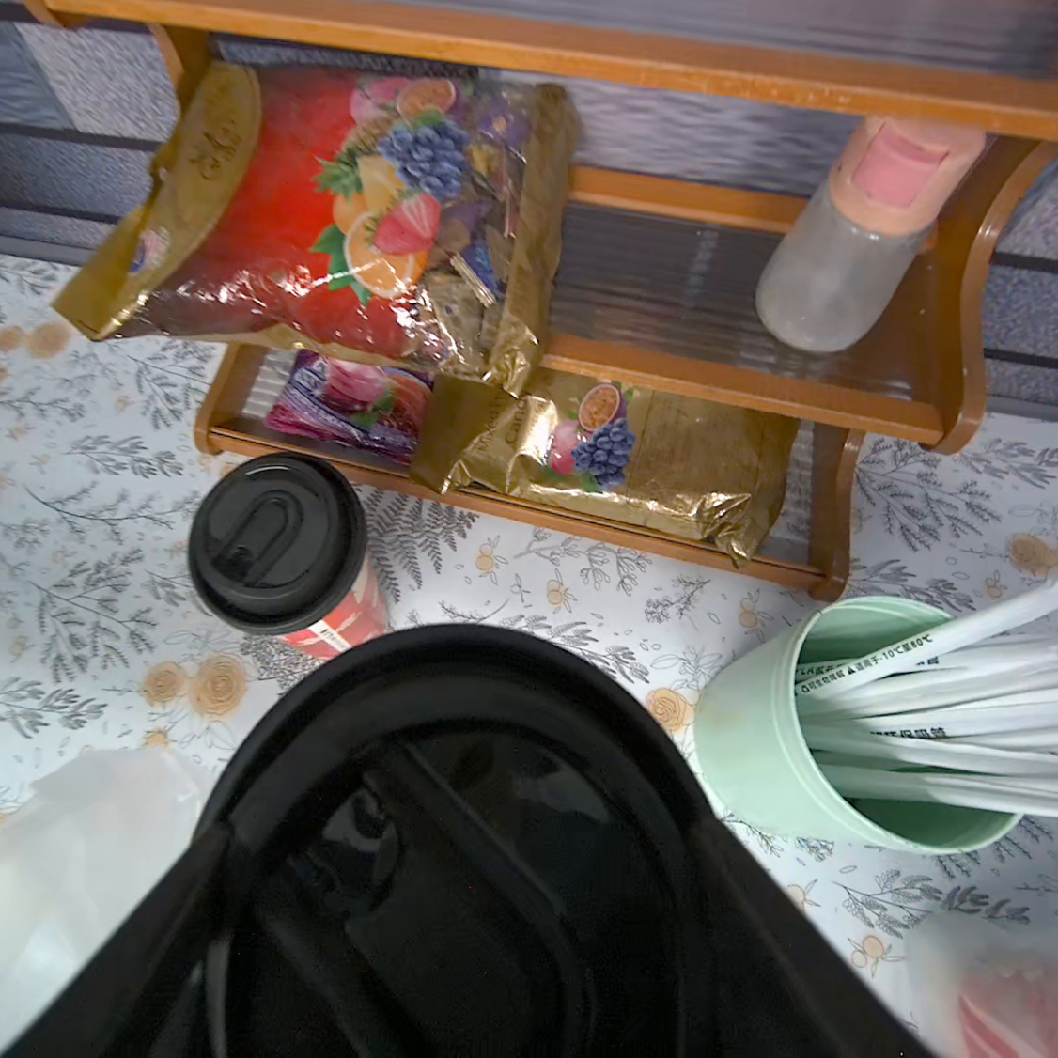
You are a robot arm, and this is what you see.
Q1. How broad is the bag at (349, 222)? Answer in meters.
A1. It measures about 0.163 m.

Q2. Need the bag at (349, 222)'s length. Answer in meters.
A2. Somewhere around 0.233 m.

Q3. Can you estimate how far the green straw cup at (756, 762) is from the bag at (349, 222)? Answer in meters.
A3. approx 0.343 m

